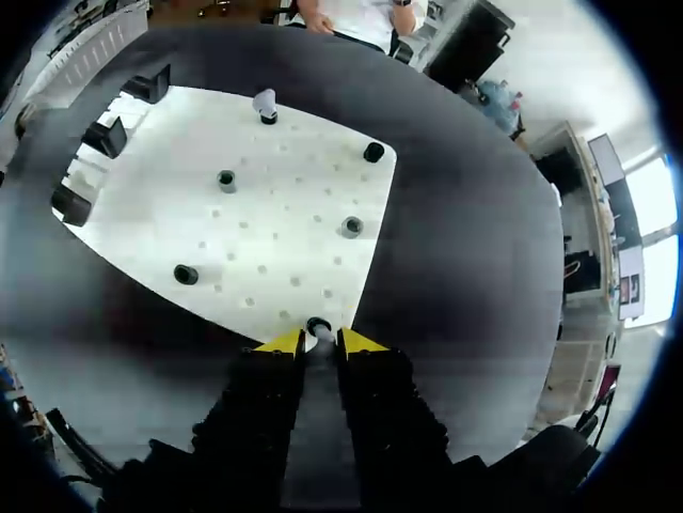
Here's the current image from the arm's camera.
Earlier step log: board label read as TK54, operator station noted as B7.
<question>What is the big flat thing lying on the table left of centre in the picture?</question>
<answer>It is a white board with rows of small holes in it.</answer>
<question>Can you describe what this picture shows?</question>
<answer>A gripper with yellow-tipped jaws reaches over a dark table toward a white board with small holes and several dark cylindrical pieces on it, while a person sits across the table.</answer>
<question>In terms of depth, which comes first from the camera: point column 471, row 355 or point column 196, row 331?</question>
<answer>point column 196, row 331</answer>
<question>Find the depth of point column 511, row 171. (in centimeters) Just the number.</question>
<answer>21.8</answer>
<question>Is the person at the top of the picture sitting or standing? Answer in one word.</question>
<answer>Sitting</answer>
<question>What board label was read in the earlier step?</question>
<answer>TK54</answer>
